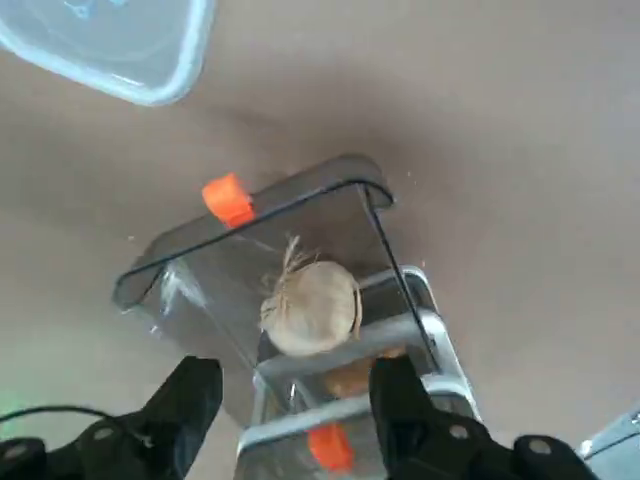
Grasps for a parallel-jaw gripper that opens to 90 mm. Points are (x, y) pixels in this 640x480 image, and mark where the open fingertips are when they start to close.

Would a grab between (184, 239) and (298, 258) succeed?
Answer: No

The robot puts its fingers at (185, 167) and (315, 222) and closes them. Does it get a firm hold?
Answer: Yes

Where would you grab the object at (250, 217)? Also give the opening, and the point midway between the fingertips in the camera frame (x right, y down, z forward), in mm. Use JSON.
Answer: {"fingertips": [[262, 230], [290, 177]], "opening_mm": 33, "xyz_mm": [-23, -20, 193]}

